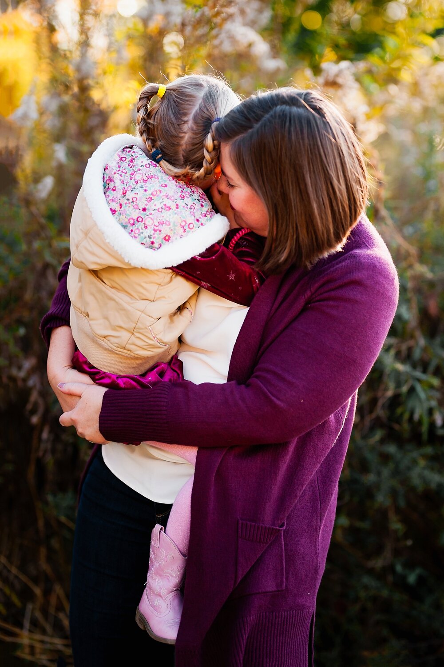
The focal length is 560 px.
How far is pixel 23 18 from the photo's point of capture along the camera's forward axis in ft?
7.95

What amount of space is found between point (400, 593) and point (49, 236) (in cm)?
207

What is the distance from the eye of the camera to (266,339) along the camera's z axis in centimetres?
114

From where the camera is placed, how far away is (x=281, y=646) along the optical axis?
1.16 m

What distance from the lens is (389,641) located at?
234 cm

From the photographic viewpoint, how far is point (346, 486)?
2.30 m

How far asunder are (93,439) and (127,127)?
5.76 feet

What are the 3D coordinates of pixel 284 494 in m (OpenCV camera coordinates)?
(0.13, 0.33, 1.15)

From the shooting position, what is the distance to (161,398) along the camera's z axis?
1.13 metres

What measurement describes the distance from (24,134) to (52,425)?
127cm

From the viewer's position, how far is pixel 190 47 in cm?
212

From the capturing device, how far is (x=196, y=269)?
45.6 inches

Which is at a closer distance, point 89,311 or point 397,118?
point 89,311

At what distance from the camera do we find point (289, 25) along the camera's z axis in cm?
306

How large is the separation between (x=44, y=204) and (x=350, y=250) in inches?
68.0

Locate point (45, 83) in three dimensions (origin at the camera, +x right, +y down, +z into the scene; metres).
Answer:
(-0.82, -1.16, 2.58)

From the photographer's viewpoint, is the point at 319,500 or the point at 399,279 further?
the point at 399,279

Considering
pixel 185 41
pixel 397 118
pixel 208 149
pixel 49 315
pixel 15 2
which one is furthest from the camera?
pixel 397 118

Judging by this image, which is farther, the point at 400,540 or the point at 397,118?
the point at 397,118

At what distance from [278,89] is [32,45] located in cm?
197

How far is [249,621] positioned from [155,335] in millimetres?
621

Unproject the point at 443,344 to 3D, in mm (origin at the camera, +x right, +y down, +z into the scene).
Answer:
(926, 46, 2324)

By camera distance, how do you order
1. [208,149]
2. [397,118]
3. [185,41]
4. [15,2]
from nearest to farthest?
[208,149] → [185,41] → [15,2] → [397,118]
